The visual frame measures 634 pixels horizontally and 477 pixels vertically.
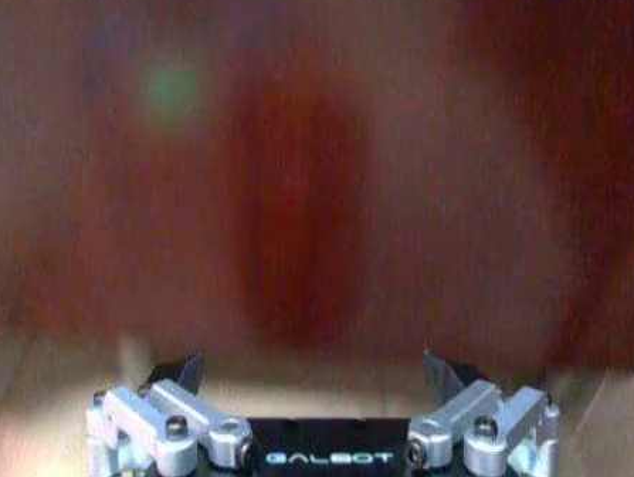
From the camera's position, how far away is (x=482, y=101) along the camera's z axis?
370 mm

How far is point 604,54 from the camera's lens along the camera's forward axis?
0.350m

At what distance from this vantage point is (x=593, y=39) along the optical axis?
1.125 ft

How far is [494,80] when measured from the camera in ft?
1.185

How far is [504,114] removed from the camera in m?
0.377

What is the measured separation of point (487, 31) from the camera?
339 mm

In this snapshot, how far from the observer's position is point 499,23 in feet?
1.099
